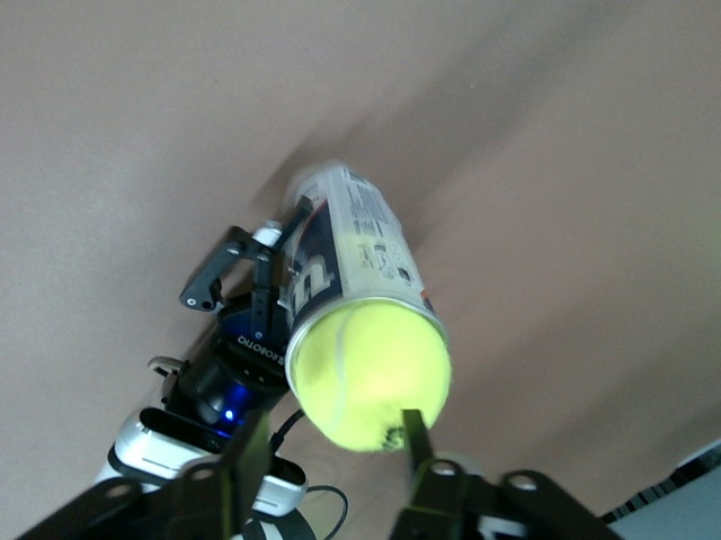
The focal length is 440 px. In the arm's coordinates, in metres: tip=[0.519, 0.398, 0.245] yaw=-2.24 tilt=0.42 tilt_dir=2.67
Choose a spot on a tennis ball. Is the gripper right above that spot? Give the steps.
Tennis ball: pixel (370, 378)
Where the gripper would land: (332, 400)
Error right in the picture ≈ 0.015 m
Error up in the picture ≈ 0.009 m
Picture right, in the arm's axes = (cos(yaw), sin(yaw)) = (cos(-2.24), sin(-2.24)) = (-0.620, -0.784)
Picture up, in the arm's axes = (-sin(yaw), cos(yaw)) = (0.784, -0.620)
Move = error right * picture right + error up * picture up = 0.015 * (-0.620, -0.784) + 0.009 * (0.784, -0.620) = (-0.002, -0.017) m
Target = tip + move = (0.519, 0.398) + (-0.002, -0.017) = (0.517, 0.381) m
Length of the move = sqrt((-0.002)^2 + (-0.017)^2) = 0.017 m
Lined up (within 0.02 m)? 0.017 < 0.02, so yes
